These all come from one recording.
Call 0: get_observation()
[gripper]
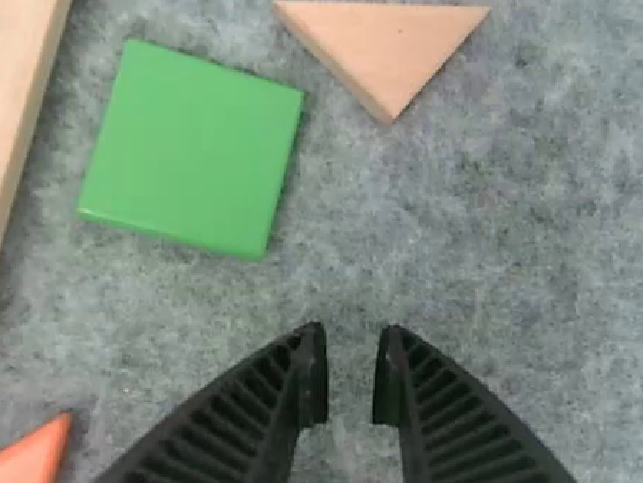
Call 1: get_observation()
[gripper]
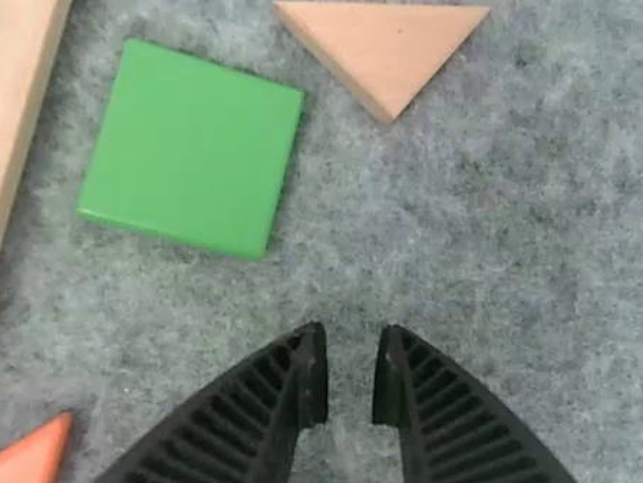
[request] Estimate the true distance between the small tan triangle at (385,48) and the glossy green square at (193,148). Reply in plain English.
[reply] Just about 0.044 m.
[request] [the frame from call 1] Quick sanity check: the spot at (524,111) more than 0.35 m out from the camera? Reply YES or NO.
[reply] NO
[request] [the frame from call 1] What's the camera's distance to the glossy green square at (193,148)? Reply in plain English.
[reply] Somewhere near 0.123 m.
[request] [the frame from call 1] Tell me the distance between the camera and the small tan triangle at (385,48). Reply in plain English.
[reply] It's roughly 0.132 m from the lens.
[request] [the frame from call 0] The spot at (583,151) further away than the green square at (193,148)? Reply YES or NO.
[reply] YES
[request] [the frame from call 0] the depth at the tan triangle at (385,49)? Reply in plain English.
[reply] Around 0.132 m.
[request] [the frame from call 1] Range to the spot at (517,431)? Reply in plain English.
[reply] Looks like 0.089 m.
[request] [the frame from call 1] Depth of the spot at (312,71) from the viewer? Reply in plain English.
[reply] Somewhere near 0.136 m.
